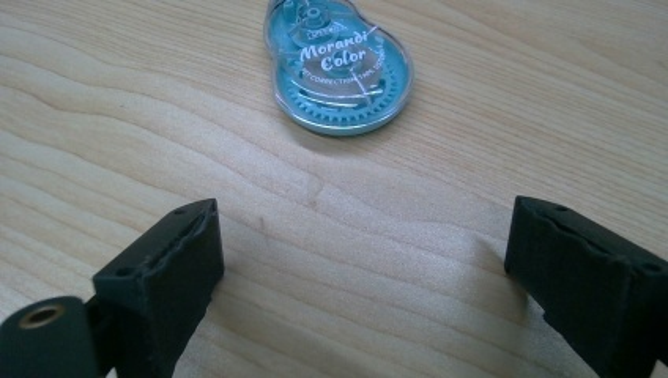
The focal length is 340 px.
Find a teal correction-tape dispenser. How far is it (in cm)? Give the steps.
Pixel: (341, 68)
Endpoints: (274, 67), (410, 67)
Span in pixels = 410 - 274 = 136 px
Physical span ≈ 5.1 cm
Distance = focal length × physical span / span in pixels = 340 × 5.1 / 136 = 12.7 cm
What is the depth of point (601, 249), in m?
0.061
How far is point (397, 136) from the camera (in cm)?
12.4
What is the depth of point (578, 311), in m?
0.065
